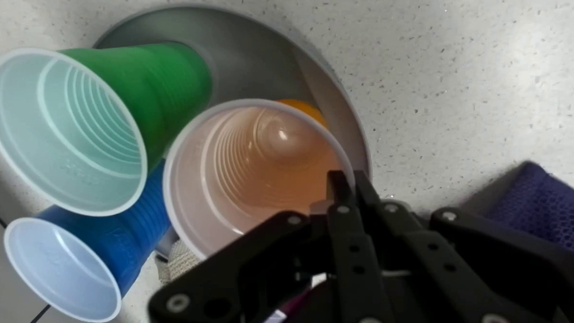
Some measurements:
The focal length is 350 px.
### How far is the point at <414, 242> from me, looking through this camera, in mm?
Around 99 mm

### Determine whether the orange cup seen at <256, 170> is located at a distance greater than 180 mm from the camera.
Yes

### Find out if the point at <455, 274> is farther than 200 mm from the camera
No

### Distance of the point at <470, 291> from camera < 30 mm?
No

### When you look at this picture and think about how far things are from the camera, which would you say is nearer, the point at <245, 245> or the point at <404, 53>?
The point at <245, 245>

